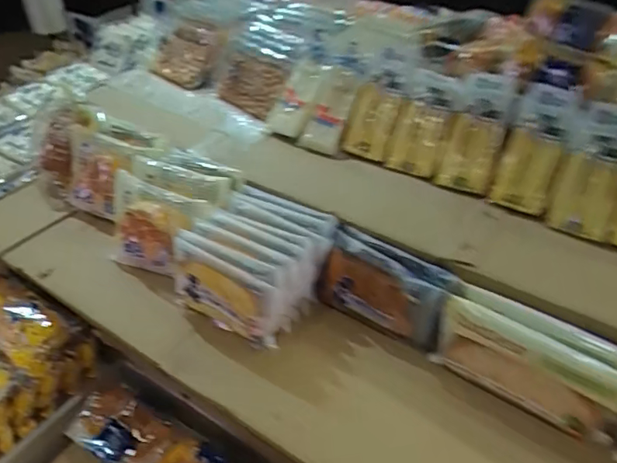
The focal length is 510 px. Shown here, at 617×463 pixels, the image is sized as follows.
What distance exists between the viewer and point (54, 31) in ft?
4.946

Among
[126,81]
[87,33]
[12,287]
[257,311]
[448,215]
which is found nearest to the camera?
[257,311]

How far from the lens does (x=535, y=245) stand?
597 mm

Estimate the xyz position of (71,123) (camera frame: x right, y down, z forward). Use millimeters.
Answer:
(-349, -159, 745)

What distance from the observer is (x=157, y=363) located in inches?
22.42

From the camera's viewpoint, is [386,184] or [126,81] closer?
[386,184]

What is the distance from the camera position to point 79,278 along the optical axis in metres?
0.661

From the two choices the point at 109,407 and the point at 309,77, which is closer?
the point at 109,407

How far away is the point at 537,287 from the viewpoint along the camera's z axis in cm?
58.3

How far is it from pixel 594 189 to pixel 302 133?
37.2cm

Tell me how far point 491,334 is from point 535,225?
0.181 meters

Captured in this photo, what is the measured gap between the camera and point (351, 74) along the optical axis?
2.320 feet

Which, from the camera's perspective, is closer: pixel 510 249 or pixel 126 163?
pixel 510 249

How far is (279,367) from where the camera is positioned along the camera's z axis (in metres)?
0.578

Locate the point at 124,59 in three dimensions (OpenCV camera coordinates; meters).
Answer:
(-0.400, -0.373, 1.103)

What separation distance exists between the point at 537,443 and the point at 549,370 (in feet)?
0.261

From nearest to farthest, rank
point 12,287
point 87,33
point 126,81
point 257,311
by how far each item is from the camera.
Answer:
point 257,311 < point 12,287 < point 126,81 < point 87,33

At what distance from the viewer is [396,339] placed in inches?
23.34

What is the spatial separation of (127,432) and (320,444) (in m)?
0.289

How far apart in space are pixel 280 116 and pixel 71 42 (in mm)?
964

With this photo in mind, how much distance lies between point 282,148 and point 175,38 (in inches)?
14.27

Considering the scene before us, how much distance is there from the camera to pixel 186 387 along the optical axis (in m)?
0.545

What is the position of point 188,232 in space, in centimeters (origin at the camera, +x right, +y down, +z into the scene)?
(-14.2, 0.1, 60.0)
